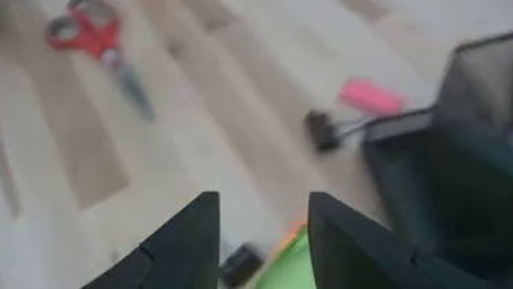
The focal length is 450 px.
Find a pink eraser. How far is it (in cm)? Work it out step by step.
Pixel: (363, 95)
Endpoints: (342, 85), (397, 111)
Size in the image = √((397 − 342)² + (111 − 85)²) = 61 px
True size ≈ 5.1 cm
Depth = focal length × true size ÷ size in the image = 450 × 5.1 ÷ 61 = 37.6 cm
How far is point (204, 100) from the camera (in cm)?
41.2
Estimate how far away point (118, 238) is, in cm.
35.1
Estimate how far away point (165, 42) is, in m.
0.46
